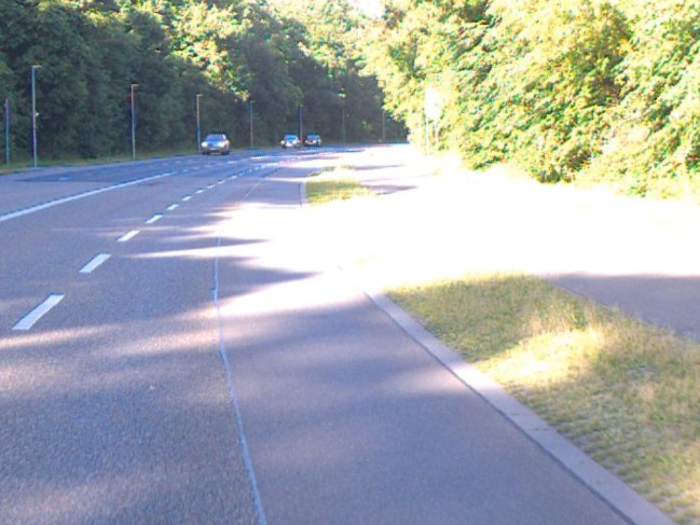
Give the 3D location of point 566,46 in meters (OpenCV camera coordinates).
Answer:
(5.63, -5.36, 45.76)

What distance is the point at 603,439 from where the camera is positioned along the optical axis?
9.30 meters

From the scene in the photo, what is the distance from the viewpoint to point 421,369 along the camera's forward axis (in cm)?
1207

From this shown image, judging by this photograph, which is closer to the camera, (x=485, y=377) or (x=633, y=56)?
(x=485, y=377)

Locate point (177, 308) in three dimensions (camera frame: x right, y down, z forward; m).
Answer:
(-1.56, 0.40, 15.72)

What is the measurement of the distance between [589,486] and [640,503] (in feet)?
1.26

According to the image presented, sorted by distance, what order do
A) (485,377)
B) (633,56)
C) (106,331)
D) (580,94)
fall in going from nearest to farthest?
(485,377)
(106,331)
(633,56)
(580,94)

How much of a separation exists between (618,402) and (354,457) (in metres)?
2.45

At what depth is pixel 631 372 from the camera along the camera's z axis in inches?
458

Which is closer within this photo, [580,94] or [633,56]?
[633,56]

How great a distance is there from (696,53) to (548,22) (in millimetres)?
9782

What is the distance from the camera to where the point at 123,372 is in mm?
11491

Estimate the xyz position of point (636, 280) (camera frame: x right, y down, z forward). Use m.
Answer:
(3.00, 0.17, 18.77)

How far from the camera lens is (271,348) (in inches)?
503

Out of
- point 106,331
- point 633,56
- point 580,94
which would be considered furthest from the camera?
point 580,94

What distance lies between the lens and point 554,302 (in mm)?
15907

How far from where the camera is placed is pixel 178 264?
20.8m

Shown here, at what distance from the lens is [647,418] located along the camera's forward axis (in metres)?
9.82

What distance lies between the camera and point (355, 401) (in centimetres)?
1035

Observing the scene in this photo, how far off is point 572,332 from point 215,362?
3.21 metres

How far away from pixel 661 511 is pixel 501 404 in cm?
289

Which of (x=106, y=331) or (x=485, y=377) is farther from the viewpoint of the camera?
(x=106, y=331)

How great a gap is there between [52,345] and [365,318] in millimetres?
3397
